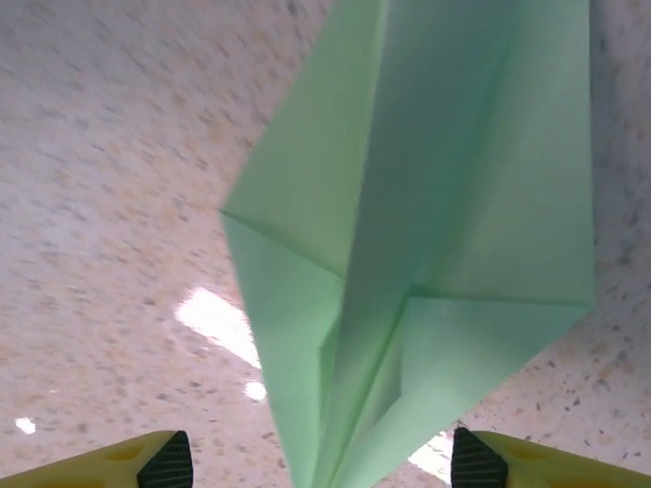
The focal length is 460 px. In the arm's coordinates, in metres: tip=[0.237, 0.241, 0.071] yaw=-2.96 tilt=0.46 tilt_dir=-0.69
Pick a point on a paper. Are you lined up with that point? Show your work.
Paper: pixel (405, 212)
Spot straight below the gripper: (376, 370)
Error right in the picture ≈ 0.009 m
Error up in the picture ≈ 0.050 m
Picture right, in the arm's axes = (cos(yaw), sin(yaw)) = (cos(-2.96), sin(-2.96)) = (-0.984, -0.181)
Picture up, in the arm's axes = (-sin(yaw), cos(yaw)) = (0.181, -0.984)
Move = error right × picture right + error up × picture up = 0.009 × (-0.984, -0.181) + 0.050 × (0.181, -0.984) = (0.000, -0.051) m
New position = tip + move = (0.237, 0.241) + (0.000, -0.051) = (0.237, 0.190) m
Distance to move = √(0.000² + (-0.051)²) = 0.051 m
Lined up (within 0.02 m)? 0.051 ≥ 0.02, so no
